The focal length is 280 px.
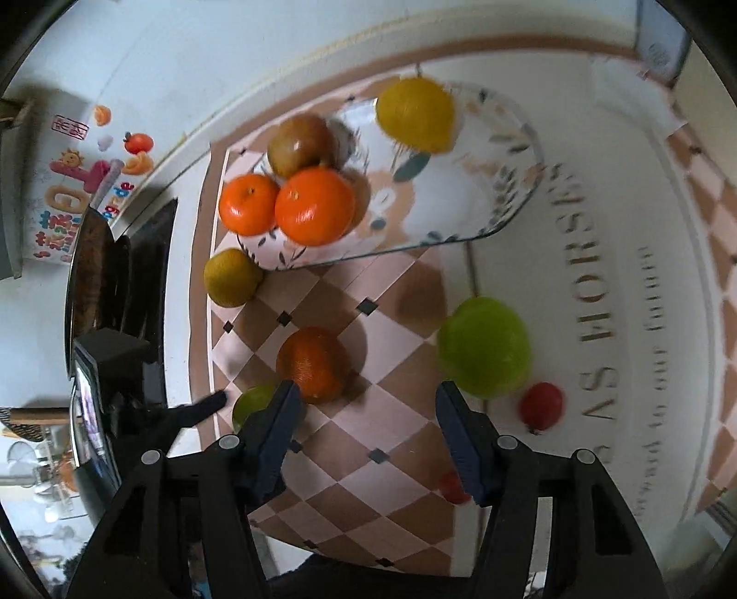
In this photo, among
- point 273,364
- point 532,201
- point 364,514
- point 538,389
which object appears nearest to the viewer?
point 538,389

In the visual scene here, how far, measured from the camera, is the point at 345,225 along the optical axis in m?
0.204

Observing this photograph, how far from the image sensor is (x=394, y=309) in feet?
0.706

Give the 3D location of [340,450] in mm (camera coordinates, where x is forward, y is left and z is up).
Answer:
(221, 22, -116)

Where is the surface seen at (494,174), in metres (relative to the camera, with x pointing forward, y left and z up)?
(0.181, -0.097, 0.105)

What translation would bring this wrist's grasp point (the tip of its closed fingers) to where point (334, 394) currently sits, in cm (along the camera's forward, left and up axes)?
(6.5, 2.3, -2.1)

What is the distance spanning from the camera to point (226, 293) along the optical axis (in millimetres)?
237

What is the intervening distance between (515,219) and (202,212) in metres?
0.383

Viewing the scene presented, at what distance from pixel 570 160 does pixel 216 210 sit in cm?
40.1

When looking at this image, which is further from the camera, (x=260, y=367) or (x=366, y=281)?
(x=260, y=367)

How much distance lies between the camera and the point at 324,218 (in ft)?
0.629

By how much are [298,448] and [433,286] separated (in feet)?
0.612

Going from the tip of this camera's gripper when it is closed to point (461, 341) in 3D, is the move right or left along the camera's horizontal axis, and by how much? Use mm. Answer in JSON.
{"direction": "right", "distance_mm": 50}

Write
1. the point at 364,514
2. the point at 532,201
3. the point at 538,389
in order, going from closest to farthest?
the point at 538,389 → the point at 532,201 → the point at 364,514

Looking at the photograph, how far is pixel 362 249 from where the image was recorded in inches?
8.02

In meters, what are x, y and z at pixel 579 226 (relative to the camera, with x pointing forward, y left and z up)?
(0.161, -0.159, 0.064)

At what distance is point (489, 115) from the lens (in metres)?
0.177

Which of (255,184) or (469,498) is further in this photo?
(255,184)

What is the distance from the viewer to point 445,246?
0.203 m

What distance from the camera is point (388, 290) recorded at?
0.717 ft

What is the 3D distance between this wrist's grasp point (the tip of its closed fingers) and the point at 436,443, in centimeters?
10.0

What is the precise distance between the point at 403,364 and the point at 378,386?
0.026m

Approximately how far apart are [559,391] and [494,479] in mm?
118

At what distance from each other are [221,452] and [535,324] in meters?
0.192

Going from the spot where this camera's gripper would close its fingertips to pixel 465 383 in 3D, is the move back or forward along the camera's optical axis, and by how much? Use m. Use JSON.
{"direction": "forward", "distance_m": 0.022}

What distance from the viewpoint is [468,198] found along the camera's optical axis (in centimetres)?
18.9

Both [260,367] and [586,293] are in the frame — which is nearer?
[586,293]
